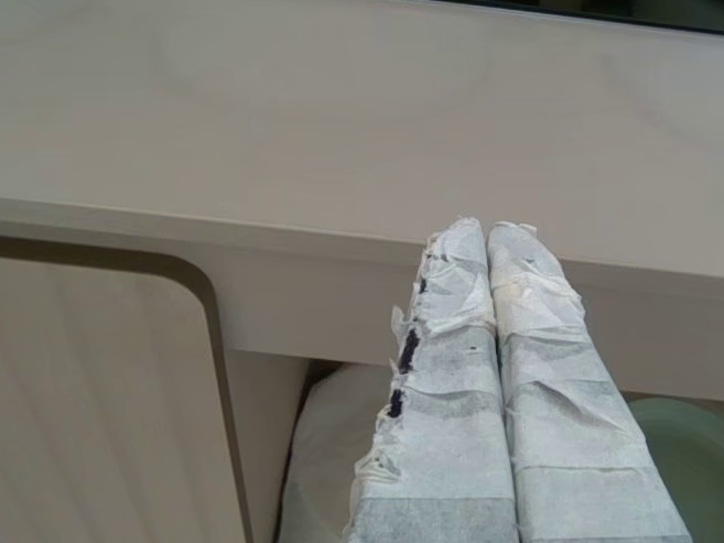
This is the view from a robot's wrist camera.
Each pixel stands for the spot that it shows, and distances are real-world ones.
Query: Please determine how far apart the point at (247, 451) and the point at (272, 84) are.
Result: 24.0 centimeters
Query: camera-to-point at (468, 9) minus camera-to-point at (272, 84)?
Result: 9.2 centimeters
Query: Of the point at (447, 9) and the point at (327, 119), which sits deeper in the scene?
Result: the point at (447, 9)
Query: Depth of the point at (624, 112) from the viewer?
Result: 41.9 centimeters
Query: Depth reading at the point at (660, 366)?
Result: 36.6 centimeters
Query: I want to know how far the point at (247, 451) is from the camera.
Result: 49.2 centimeters
